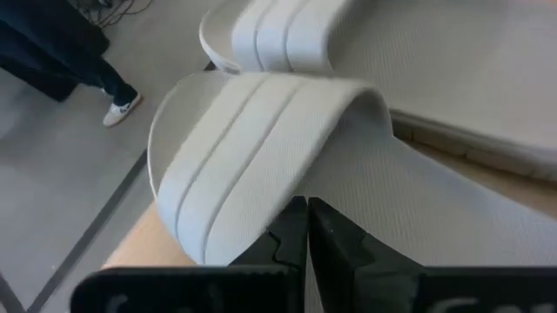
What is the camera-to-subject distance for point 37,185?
1.757 metres

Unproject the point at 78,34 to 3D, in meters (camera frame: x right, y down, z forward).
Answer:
(-1.389, -0.858, 1.914)

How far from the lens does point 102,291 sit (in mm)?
35

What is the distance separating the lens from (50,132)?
1940mm

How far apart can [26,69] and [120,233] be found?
1301 mm

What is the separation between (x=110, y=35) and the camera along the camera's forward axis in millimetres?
2263

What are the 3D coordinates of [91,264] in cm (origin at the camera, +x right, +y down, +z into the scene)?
(-95.5, 53.4, 140.8)

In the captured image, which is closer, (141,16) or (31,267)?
(31,267)

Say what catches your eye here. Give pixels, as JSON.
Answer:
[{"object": "footbed", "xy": [374, 209]}]

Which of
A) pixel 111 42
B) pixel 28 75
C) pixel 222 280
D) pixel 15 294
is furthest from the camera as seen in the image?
pixel 111 42

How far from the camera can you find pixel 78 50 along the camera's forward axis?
4.628 feet

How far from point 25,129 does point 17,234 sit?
834 mm

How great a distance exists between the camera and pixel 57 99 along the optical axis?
6.467 feet

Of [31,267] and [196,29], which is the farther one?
[196,29]

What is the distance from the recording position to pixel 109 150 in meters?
1.697

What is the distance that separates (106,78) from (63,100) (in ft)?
2.611

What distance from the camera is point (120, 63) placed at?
205.1 centimetres

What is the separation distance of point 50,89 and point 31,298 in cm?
132.0
